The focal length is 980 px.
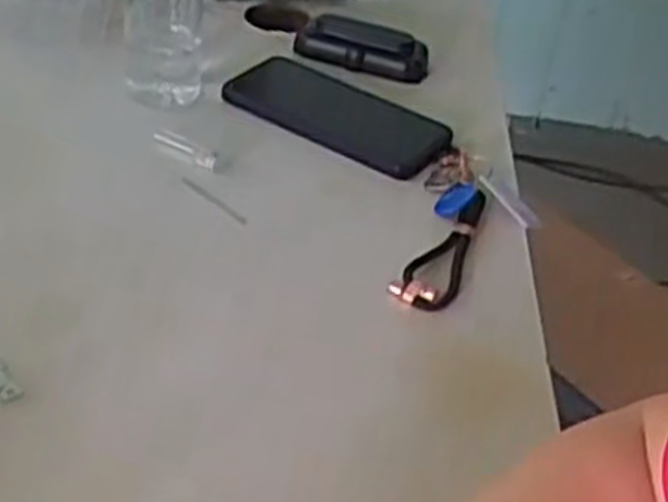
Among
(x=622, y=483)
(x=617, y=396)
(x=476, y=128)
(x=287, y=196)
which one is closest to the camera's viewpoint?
(x=622, y=483)

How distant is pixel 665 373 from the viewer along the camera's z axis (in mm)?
1476

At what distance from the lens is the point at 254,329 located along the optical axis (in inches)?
21.82

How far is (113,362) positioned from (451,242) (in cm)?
23.6

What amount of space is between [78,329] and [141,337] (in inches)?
1.32

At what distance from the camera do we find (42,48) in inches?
29.85

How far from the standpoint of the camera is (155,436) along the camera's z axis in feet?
1.538

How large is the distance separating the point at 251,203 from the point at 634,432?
0.307 meters

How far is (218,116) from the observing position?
28.79 inches

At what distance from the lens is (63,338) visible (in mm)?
513

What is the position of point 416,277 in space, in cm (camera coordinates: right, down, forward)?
(5.0, 1.6, 59.2)

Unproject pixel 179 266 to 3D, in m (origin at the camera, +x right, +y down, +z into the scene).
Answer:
(-0.093, 0.009, 0.588)

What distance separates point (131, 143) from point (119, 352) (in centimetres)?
21.2

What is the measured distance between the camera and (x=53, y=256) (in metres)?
0.572

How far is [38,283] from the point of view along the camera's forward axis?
548 mm

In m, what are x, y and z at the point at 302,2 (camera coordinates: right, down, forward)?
(-0.029, -0.230, 0.913)

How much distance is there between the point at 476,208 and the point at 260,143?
16.6cm

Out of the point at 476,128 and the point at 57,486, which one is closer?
the point at 57,486

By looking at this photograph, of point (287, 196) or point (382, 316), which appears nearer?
point (382, 316)

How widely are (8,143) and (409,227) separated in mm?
278

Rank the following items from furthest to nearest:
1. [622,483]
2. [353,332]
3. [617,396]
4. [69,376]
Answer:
[617,396] → [353,332] → [69,376] → [622,483]

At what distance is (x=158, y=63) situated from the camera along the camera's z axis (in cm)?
73.0

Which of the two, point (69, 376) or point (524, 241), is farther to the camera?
point (524, 241)
